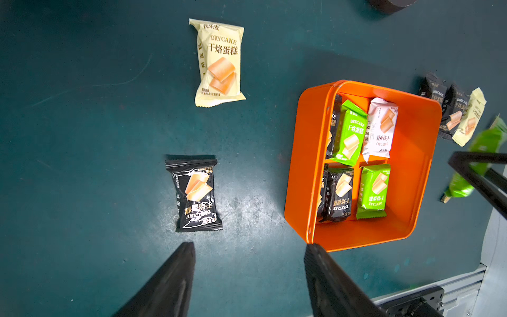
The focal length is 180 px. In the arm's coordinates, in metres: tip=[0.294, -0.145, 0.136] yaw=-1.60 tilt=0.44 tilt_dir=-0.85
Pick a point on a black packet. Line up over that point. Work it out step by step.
Black packet: pixel (196, 194)
Spot straight below the gripper: (217, 181)
Error right in the image ≈ -0.026 m
Error up in the image ≈ -0.007 m
Image right, in the arm's axes = (cos(yaw), sin(yaw)) = (cos(-1.60), sin(-1.60)) = (-0.029, -1.000)
Image up, in the arm's axes = (-sin(yaw), cos(yaw)) = (1.000, -0.029)
Move = error right × image right + error up × image up = -0.026 × (-0.029, -1.000) + (-0.007) × (1.000, -0.029) = (-0.006, 0.026) m
Target = tip + move = (0.294, -0.145) + (-0.006, 0.026) = (0.288, -0.119) m
Distance to move = √((-0.006)² + 0.026²) = 0.027 m
Already lined up (within 0.02 m)? 0.027 ≥ 0.02, so no
